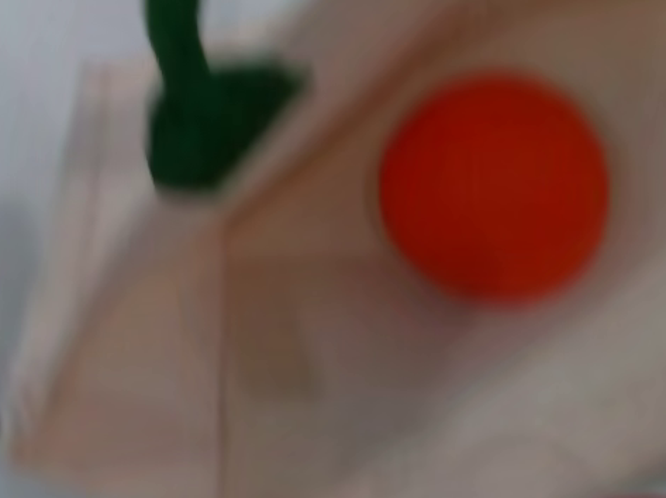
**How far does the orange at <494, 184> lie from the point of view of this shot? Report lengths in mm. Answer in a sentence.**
The orange at <494, 184> lies at roughly 370 millimetres from the camera.

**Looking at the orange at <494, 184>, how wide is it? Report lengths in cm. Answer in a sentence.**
The orange at <494, 184> is approximately 10.5 centimetres in width.

